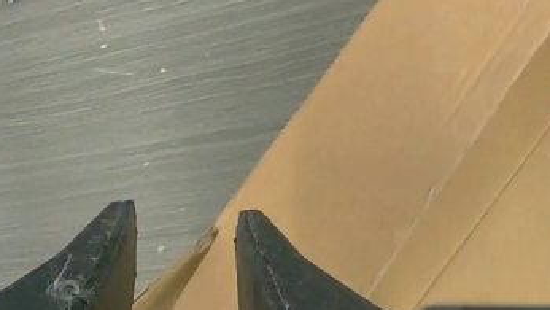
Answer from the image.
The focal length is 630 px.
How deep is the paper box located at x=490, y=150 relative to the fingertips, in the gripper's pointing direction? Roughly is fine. Still 0.16 m.
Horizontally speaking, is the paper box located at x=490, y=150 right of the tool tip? Yes.
